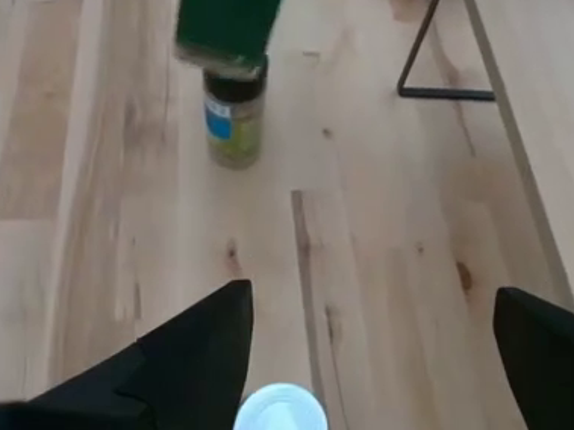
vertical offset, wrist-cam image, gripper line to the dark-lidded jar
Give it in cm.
Up by 2.0 cm.
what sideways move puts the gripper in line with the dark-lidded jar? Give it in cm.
Left by 7.7 cm.
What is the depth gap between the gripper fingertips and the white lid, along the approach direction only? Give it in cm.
~8.8 cm.
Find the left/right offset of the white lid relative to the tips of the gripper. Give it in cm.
Left by 3.5 cm.
